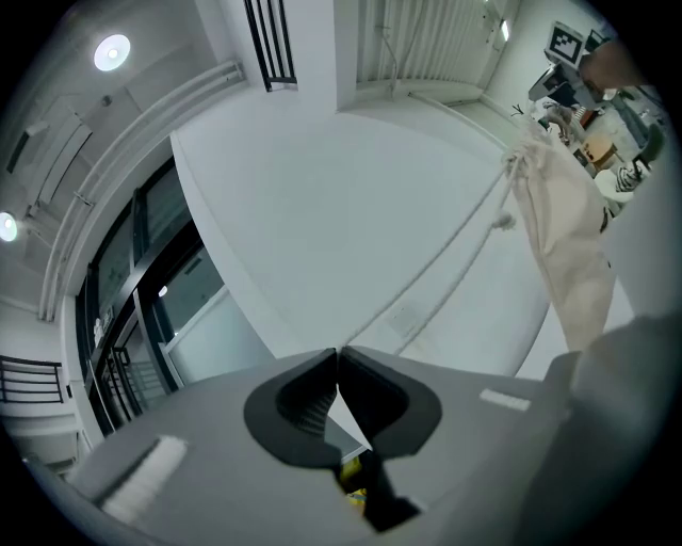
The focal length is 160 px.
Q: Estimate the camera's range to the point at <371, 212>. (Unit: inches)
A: 24.2 in
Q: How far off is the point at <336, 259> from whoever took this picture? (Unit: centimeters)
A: 55.4 cm
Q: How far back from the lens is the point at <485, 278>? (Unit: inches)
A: 20.5 in
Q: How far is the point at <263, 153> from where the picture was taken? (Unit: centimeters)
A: 76.9 cm
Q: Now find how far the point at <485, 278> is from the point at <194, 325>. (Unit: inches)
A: 63.0 in
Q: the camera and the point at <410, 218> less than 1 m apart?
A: Yes
